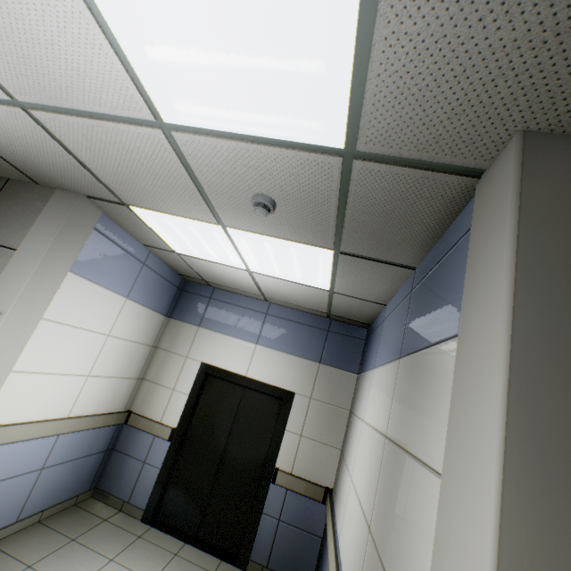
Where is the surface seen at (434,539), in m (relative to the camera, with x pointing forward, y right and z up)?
(0.88, 0.46, -0.78)

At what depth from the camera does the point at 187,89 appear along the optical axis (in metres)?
1.26

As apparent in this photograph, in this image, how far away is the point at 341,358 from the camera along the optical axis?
4191 mm

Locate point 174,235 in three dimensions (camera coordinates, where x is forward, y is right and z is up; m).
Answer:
(3.02, -1.17, 0.53)

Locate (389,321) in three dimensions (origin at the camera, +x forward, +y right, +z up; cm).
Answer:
(266, 97, -34)

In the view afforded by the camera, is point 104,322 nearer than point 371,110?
No

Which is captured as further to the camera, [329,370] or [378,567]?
[329,370]

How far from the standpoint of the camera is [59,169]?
239 cm

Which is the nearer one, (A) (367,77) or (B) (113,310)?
(A) (367,77)

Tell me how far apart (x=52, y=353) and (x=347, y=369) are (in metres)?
3.52

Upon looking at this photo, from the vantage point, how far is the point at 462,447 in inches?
33.3

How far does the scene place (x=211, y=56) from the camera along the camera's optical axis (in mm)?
1090

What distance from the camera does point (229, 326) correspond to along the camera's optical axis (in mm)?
4543

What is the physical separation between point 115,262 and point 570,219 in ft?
12.5

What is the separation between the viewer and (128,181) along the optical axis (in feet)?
7.29

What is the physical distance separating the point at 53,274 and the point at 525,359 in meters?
3.39

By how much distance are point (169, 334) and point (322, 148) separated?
4098 mm

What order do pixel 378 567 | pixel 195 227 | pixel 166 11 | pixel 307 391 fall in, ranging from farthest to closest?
pixel 307 391, pixel 195 227, pixel 378 567, pixel 166 11

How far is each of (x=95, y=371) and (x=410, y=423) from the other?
3.60 meters

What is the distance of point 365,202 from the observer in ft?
5.30

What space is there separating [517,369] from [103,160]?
2.55 metres

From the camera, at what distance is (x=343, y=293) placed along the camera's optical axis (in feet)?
10.2

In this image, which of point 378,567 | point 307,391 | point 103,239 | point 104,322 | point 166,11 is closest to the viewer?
point 166,11
